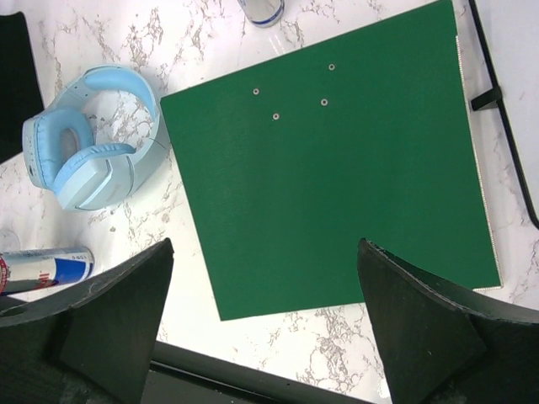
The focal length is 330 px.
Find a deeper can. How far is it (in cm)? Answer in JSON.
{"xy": [32, 269], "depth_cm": 40.7}
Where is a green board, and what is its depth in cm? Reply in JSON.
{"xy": [375, 164], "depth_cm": 34.0}
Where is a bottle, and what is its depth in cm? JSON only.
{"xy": [263, 13], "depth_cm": 41.0}
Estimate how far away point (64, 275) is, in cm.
44.8
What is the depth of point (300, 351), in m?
0.39
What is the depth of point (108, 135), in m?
0.51
